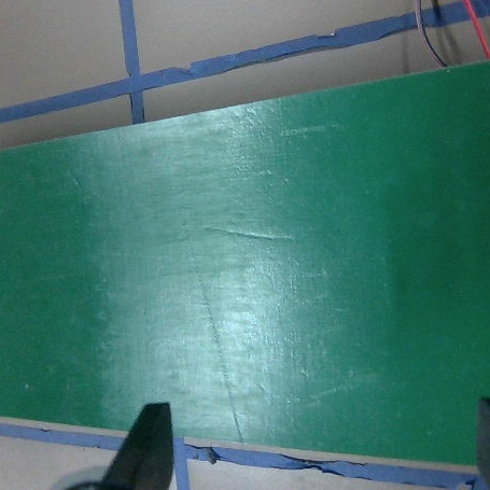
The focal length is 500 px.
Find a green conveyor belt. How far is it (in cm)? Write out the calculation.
Pixel: (320, 269)
Endpoints: (281, 99), (281, 445)
Size in pixels = 445 - 99 = 346 px
True size ~ 14.8 cm
Distance from the camera = focal length * true size / size in pixels = 500 * 14.8 / 346 = 21.4 cm
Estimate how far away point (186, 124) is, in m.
0.22
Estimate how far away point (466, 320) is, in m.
0.19
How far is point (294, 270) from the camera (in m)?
0.21
